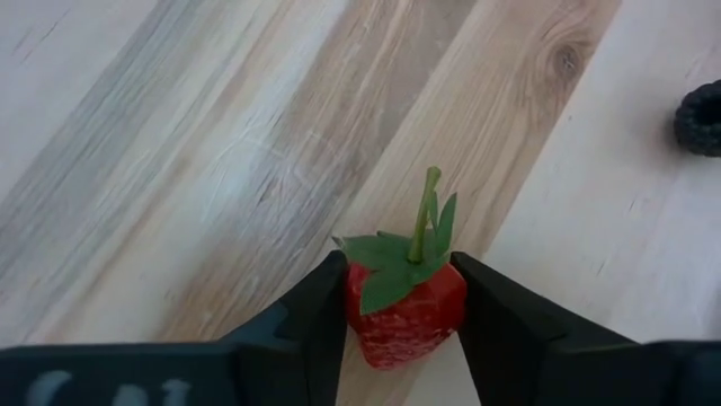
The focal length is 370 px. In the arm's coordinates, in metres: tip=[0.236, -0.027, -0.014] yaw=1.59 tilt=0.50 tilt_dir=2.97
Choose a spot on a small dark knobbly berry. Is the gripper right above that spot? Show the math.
Small dark knobbly berry: at (701, 116)
Where the gripper would land: (398, 270)
Error right in the image ≈ 0.094 m
Error up in the image ≈ 0.046 m
Image right, in the arm's axes = (cos(yaw), sin(yaw)) = (cos(1.59), sin(1.59)) = (-0.019, 1.000)
Image up, in the arm's axes = (-sin(yaw), cos(yaw)) = (-1.000, -0.019)
Move = error right × image right + error up × image up = 0.094 × (-0.019, 1.000) + 0.046 × (-1.000, -0.019) = (-0.048, 0.093) m
New position = tip + move = (0.236, -0.027) + (-0.048, 0.093) = (0.188, 0.066) m
Distance to move = √((-0.048)² + 0.093²) = 0.105 m
Lined up (within 0.02 m)? 0.105 ≥ 0.02, so no
